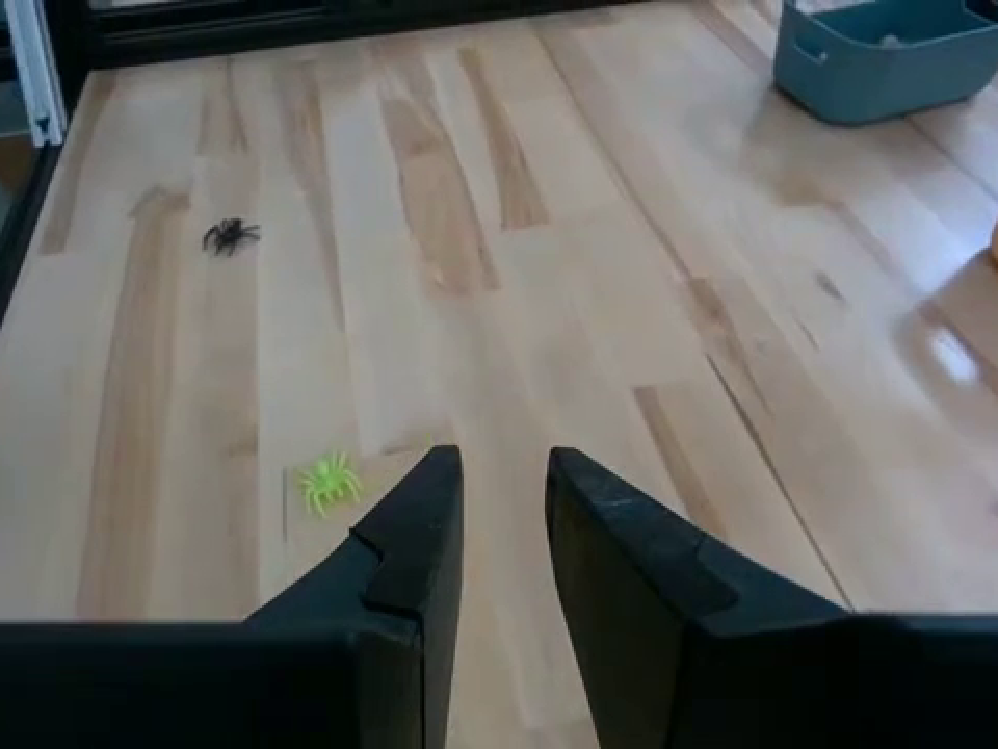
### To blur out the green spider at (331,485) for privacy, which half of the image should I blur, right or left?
left

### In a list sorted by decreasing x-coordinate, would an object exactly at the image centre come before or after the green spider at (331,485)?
before

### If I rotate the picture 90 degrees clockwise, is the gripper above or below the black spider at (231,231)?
below

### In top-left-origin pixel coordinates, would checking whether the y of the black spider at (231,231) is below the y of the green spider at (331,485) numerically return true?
yes

